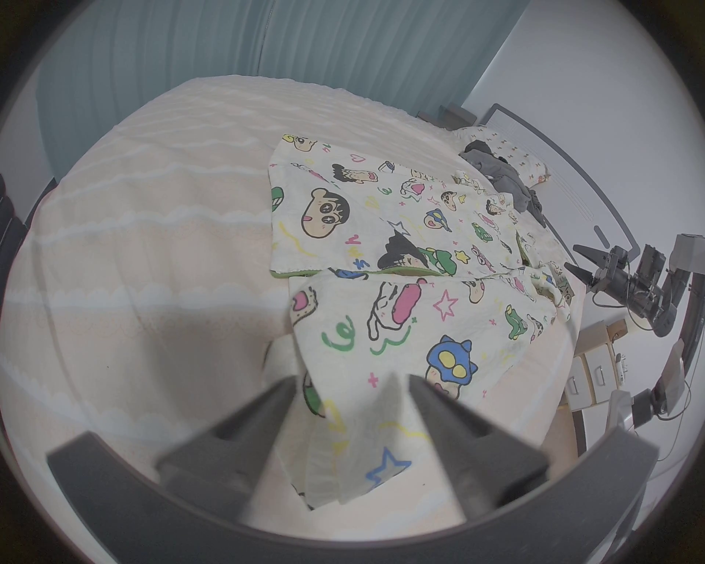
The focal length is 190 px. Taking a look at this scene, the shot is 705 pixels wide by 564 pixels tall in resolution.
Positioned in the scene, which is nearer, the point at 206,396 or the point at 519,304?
the point at 206,396

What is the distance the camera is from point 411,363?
112 millimetres

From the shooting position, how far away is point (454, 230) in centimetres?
24.5

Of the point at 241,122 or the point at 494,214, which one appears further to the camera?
the point at 494,214

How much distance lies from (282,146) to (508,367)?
1.148 feet

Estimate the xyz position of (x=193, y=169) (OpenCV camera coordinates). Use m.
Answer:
(-0.172, -0.122, 0.151)

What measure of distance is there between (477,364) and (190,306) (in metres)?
0.208

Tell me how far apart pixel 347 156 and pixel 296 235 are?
18.0 centimetres

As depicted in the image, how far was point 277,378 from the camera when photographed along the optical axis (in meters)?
0.092

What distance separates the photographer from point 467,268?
0.200m

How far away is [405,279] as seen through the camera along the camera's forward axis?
0.131m

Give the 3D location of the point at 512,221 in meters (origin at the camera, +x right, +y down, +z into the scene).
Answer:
(0.398, -0.148, 0.370)

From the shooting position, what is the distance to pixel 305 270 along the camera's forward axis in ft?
0.415

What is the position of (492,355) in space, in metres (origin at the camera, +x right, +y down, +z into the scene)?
(0.125, 0.065, 0.138)

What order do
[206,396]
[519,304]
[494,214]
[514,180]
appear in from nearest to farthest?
[206,396] < [519,304] < [494,214] < [514,180]

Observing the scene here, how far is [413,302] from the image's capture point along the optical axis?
12.7 cm

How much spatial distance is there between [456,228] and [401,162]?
177mm

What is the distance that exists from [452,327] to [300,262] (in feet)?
0.407

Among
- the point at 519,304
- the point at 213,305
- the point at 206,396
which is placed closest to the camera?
the point at 206,396

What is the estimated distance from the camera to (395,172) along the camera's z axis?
0.277 metres

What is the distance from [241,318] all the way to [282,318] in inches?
0.98

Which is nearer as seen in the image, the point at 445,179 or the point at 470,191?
the point at 470,191

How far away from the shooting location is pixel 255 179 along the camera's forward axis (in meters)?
0.170
